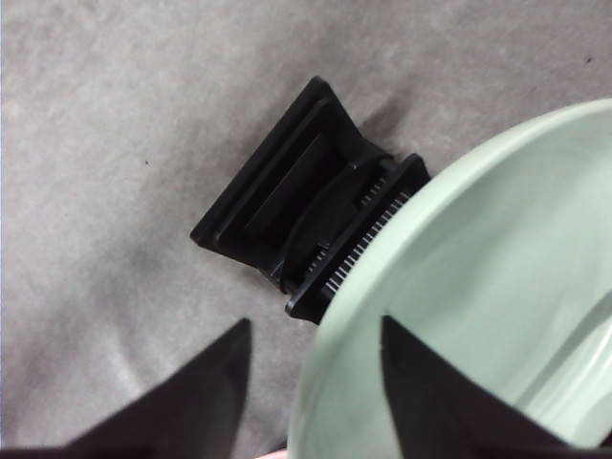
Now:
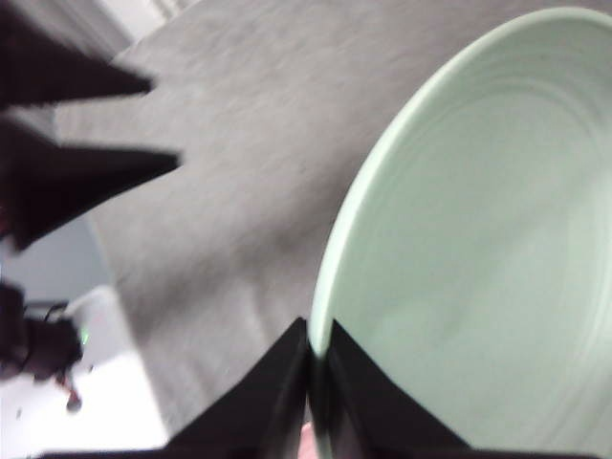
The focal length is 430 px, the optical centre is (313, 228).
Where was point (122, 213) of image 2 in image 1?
out of view
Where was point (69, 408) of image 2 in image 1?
out of view
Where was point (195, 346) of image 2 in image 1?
[69, 428]
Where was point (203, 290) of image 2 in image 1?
[63, 352]
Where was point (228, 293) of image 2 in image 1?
[91, 347]
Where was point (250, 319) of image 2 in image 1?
[123, 373]
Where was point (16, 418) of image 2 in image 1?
out of view
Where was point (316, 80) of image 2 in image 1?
[138, 48]
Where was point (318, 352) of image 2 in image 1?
moved
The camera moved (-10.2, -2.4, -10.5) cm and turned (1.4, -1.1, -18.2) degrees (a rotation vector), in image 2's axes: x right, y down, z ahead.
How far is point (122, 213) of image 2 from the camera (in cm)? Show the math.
Match in image 1: out of view, so can't triangulate
Depth ≈ 52.5 cm
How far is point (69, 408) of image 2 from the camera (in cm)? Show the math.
Match in image 1: out of view, so can't triangulate
Depth ≈ 44.8 cm
